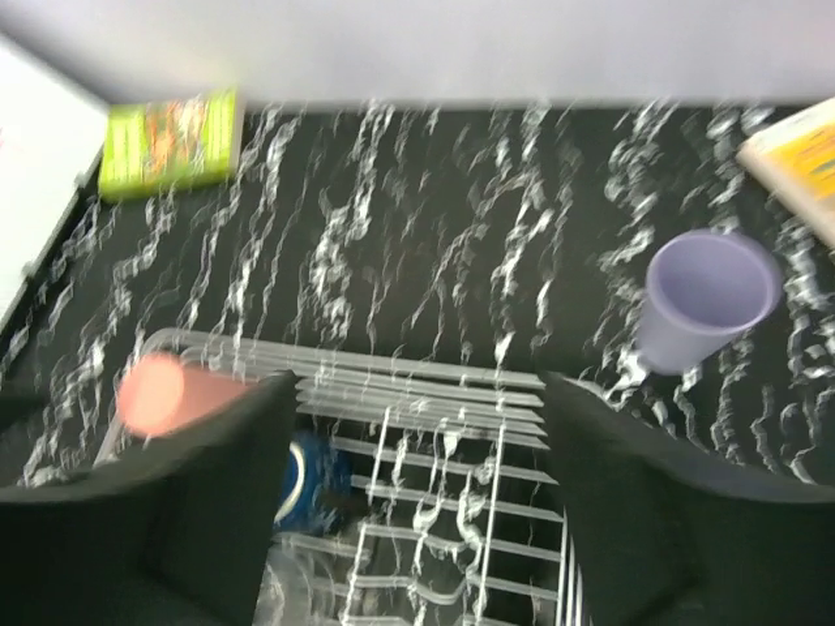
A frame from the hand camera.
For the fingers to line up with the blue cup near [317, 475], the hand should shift 8.1 centimeters to the left.
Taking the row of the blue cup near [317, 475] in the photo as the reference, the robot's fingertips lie above it.
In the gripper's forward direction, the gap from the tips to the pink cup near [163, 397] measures 12.5 centimeters.
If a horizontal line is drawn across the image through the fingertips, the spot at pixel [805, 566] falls below it.
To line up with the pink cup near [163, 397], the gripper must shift left.
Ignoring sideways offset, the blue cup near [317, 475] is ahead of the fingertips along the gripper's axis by 8.4 centimeters.
